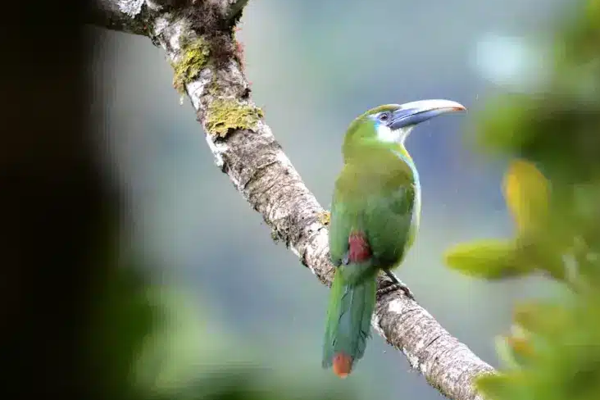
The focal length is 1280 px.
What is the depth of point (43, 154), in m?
0.535
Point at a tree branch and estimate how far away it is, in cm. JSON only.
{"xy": [278, 175], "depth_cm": 122.5}
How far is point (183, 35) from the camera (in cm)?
127.0
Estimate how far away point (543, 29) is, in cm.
57.4
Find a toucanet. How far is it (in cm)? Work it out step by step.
Location: (370, 220)
Endpoints: (335, 372), (401, 105)
Size in pixels = sqrt((401 - 335)^2 + (372 - 105)^2) = 275 px
Real size: about 27.3 cm
Depth = focal length * real size / size in pixels = 1280 * 27.3 / 275 = 127.1 cm
